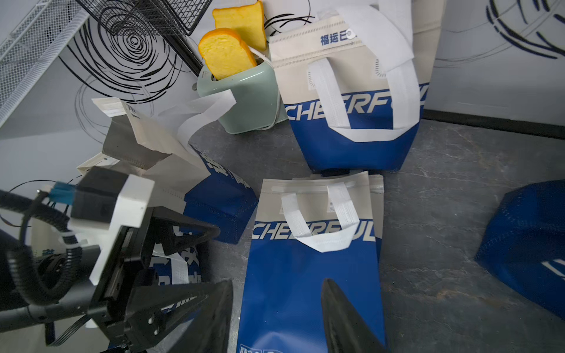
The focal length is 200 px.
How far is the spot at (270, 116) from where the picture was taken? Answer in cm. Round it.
51 centimeters.
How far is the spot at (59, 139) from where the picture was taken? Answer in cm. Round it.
50 centimeters.
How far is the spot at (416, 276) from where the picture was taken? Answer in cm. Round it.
33 centimeters.
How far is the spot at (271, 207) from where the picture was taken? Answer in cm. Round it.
36 centimeters.
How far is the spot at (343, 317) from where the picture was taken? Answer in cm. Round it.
7 centimeters.
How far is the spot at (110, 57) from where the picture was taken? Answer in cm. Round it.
54 centimeters.
